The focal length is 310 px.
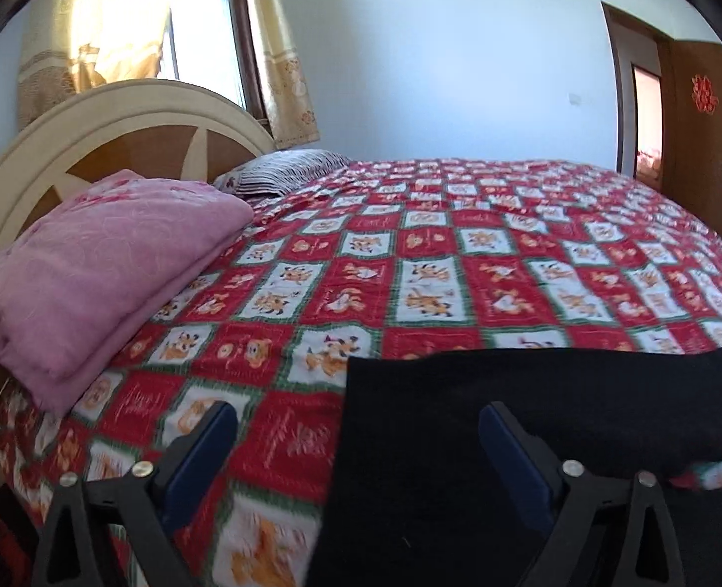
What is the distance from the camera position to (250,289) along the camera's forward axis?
41.9 centimetres

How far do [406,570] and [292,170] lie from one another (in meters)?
1.122

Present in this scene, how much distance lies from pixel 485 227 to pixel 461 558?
1.616 ft

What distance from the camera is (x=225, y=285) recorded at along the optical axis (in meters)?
0.444

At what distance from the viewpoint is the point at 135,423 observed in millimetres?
222

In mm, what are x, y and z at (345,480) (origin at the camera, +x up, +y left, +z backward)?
(-120, 10, -169)

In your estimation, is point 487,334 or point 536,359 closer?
point 536,359

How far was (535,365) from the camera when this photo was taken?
0.736ft

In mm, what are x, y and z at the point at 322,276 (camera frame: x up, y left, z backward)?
(25, 55, -431)

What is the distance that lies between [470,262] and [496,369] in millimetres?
215

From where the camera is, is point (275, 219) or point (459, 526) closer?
point (459, 526)

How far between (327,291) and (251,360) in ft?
0.461

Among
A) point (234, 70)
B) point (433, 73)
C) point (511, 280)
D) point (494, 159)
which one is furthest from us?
point (494, 159)

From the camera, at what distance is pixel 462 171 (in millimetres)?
971

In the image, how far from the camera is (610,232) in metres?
0.467

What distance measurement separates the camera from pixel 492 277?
0.371 meters

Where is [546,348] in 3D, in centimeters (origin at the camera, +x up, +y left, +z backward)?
(-4.8, -17.5, -24.7)

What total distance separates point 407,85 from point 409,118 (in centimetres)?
26.1

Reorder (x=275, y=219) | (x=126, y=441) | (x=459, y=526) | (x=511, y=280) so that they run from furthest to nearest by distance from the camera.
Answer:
(x=275, y=219) > (x=511, y=280) > (x=126, y=441) > (x=459, y=526)

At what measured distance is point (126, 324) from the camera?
1.095 ft

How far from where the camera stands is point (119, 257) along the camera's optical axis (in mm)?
321

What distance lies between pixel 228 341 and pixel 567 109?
2590 mm

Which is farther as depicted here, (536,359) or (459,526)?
(536,359)
